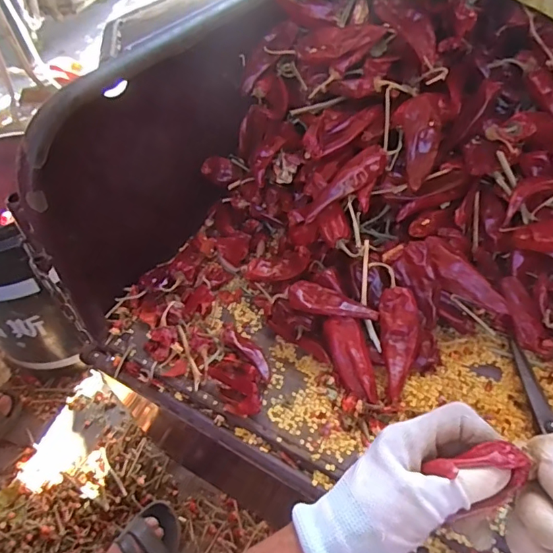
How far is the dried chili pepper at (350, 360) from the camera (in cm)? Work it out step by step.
Endpoints: (341, 317), (367, 402)
Actual span ≈ 7.6 cm
Apparent span = √((367 - 341)² + (402 - 317)²) = 89 px
Focal length ≈ 480 px
Depth = focal length × actual span / apparent span = 480 × 7.6 / 89 = 41.0 cm
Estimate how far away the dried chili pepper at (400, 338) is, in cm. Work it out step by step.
Endpoints: (389, 287), (398, 402)
Actual span ≈ 10.0 cm
Apparent span = √((398 - 389)² + (402 - 287)²) = 115 px
Depth = focal length × actual span / apparent span = 480 × 10.0 / 115 = 41.7 cm
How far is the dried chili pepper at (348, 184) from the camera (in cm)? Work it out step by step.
Endpoints: (305, 218), (386, 152)
Actual span ≈ 10.0 cm
Apparent span = √((386 - 305)² + (218 - 152)²) = 104 px
Depth = focal length × actual span / apparent span = 480 × 10.0 / 104 = 46.2 cm
